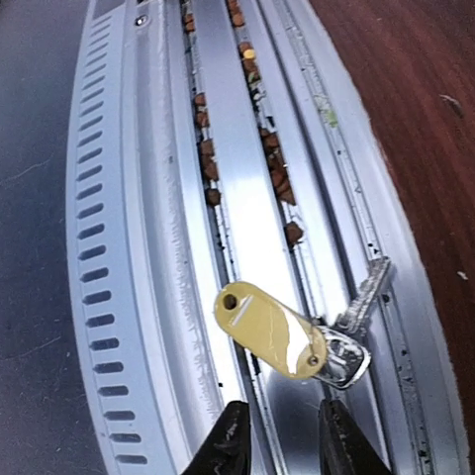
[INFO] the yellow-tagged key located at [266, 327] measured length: 0.05 m
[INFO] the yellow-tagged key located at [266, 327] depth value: 0.12 m
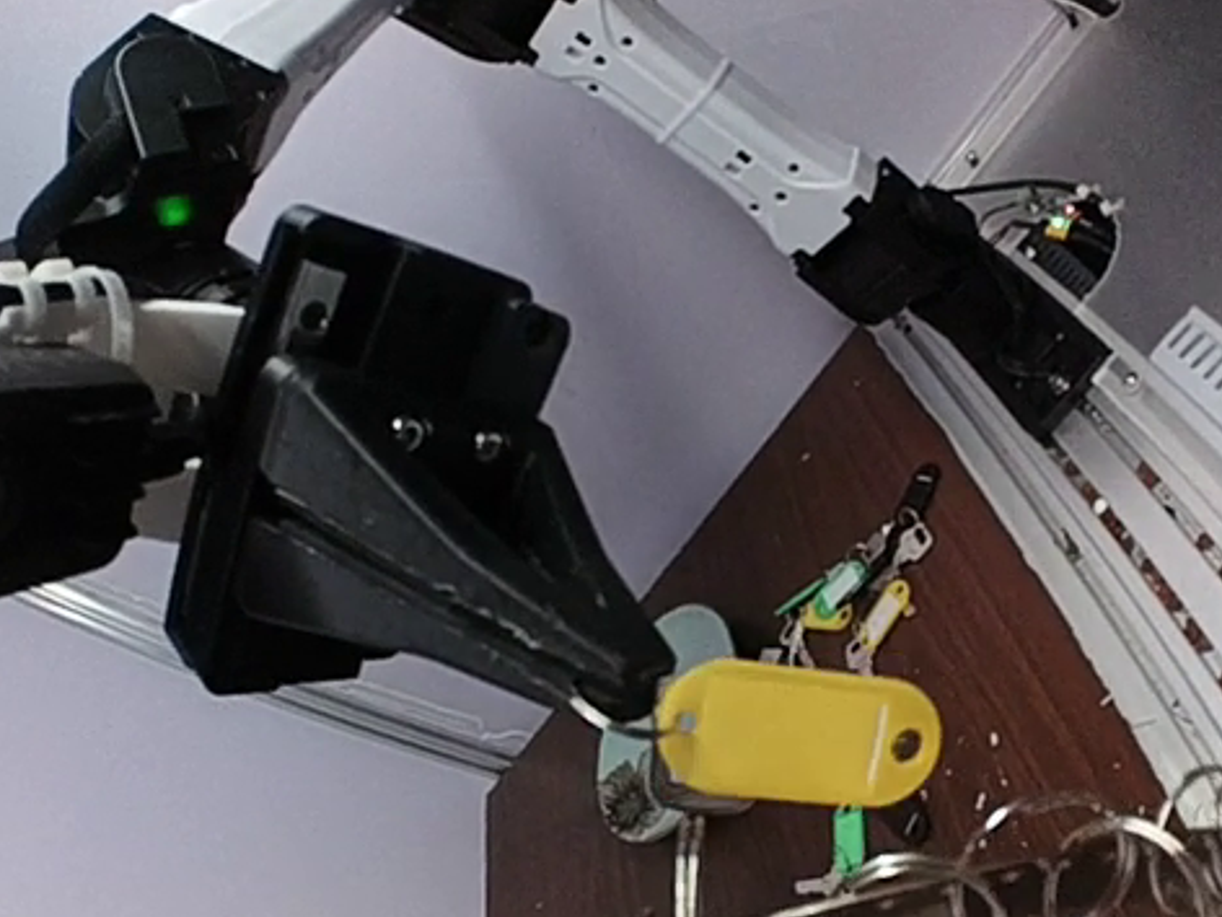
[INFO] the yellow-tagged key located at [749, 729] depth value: 0.13 m
